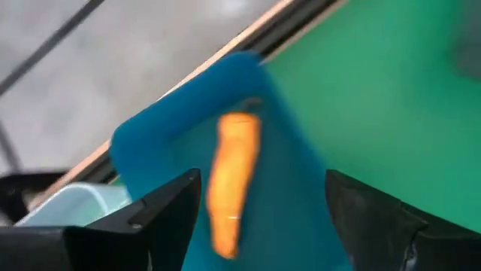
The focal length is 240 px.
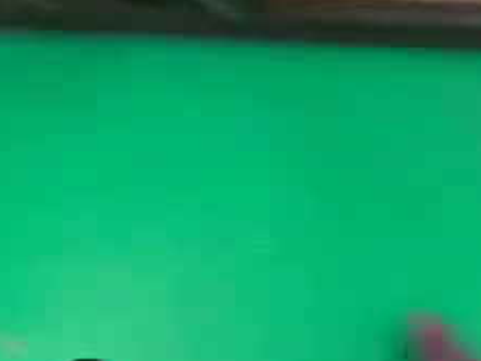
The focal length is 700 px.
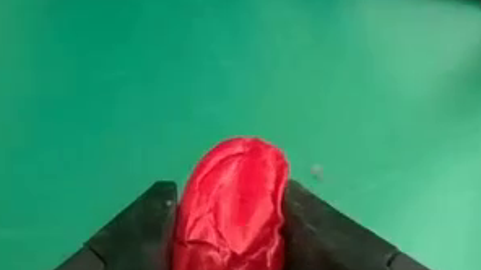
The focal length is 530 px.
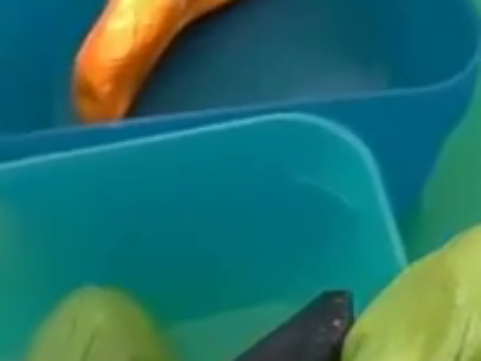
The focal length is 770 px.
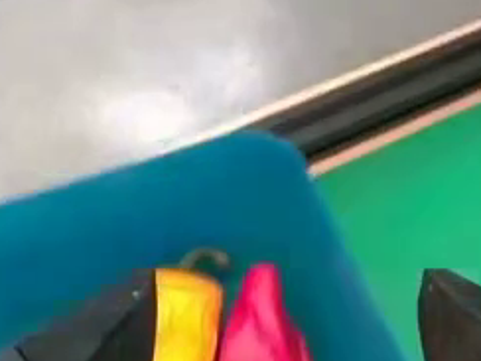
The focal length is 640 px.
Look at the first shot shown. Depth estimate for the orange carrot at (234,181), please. 20.6 centimeters
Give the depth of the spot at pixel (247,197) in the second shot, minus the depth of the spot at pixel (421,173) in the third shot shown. 4.8 centimeters
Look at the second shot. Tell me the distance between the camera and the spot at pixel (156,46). 36.0 centimeters
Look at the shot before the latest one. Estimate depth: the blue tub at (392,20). 26.6 centimeters
